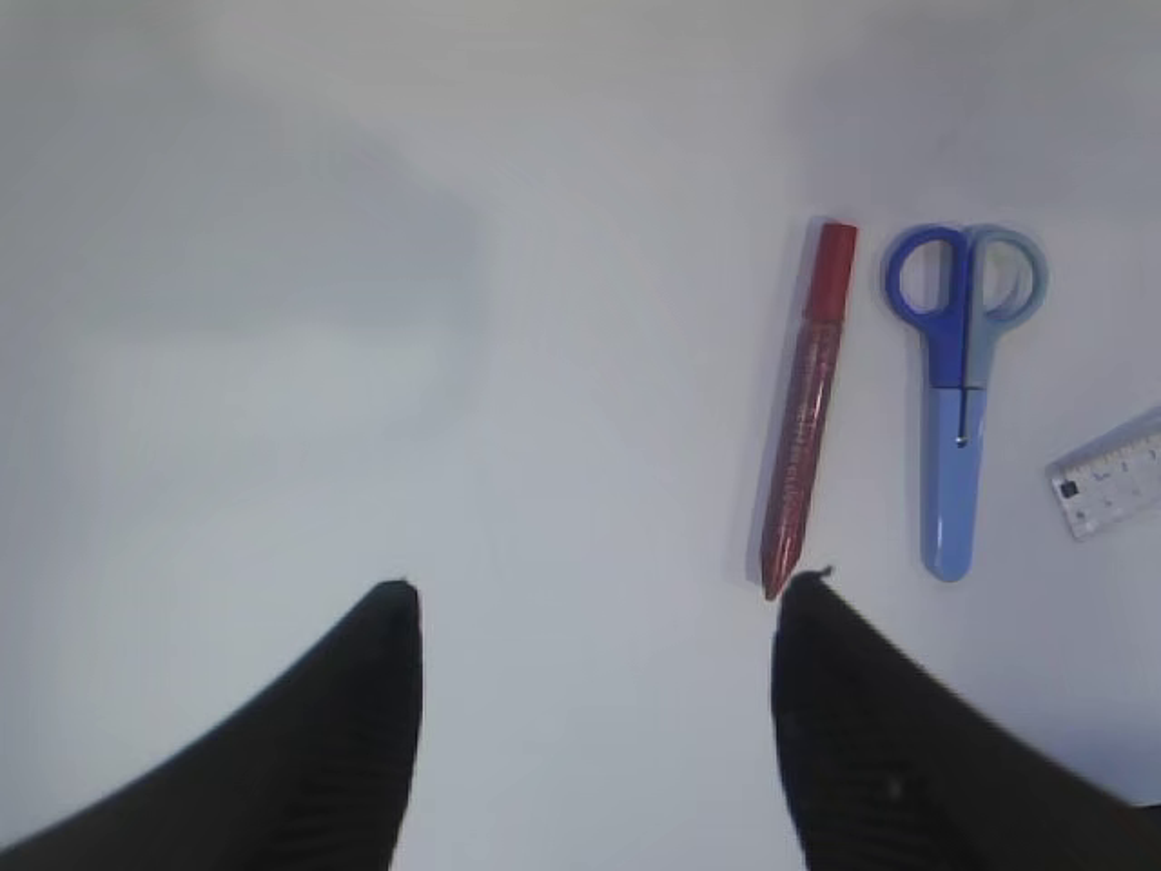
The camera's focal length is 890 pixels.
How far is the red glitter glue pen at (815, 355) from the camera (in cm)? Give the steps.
Real span ≈ 13.0 cm
Edge pixels: (771, 600), (840, 223)
Span in pixels = √((840 − 771)² + (600 − 223)²) = 383 px
Depth = focal length × real span ÷ span in pixels = 890 × 13.0 ÷ 383 = 30.2 cm
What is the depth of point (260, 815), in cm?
6.9
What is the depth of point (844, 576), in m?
0.32
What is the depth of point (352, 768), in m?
0.09
